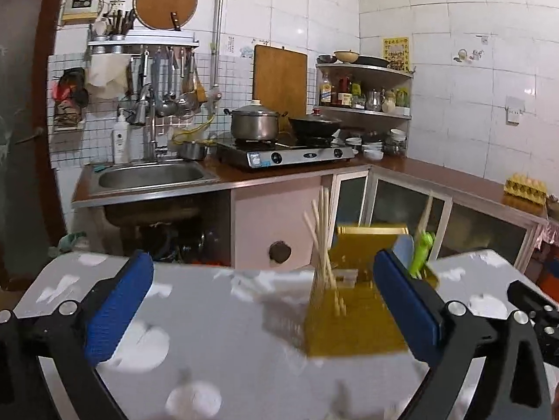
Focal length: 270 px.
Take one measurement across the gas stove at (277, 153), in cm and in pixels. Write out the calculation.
True span ≈ 78.0 cm
Opposite edges: (216, 153), (353, 155)
Span in the image = sqrt((353 - 216)^2 + (155 - 153)^2) = 137 px
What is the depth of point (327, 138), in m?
1.516
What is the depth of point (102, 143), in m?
1.244
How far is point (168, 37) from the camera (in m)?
1.233
